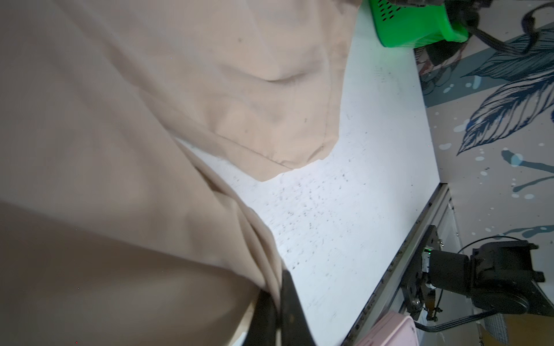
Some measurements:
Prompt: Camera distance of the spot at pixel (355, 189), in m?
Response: 0.269 metres

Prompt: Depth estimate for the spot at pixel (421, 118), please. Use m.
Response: 0.487 metres

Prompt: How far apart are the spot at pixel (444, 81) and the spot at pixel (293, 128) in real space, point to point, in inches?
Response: 22.4 inches

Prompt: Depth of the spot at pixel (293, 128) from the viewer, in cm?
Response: 19.5 centimetres

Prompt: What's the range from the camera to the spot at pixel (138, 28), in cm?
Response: 11.5 centimetres

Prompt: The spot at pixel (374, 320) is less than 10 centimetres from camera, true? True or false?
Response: false

